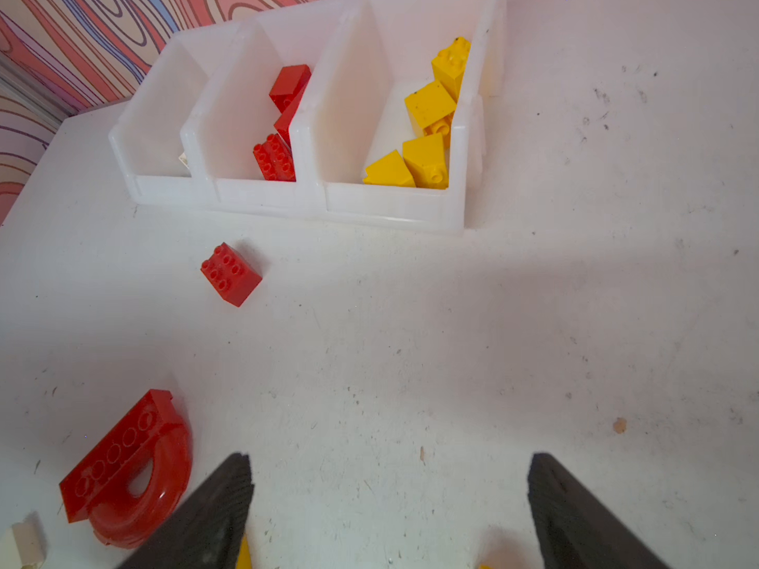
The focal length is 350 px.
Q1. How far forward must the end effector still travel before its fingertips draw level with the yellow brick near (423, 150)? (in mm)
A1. 214 mm.

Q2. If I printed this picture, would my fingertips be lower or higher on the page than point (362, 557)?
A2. Higher.

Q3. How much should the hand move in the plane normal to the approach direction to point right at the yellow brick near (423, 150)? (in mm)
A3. Right: 25 mm / up: 48 mm.

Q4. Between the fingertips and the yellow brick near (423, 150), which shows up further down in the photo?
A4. The fingertips.

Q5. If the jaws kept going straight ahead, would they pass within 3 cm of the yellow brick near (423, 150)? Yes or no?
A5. No.

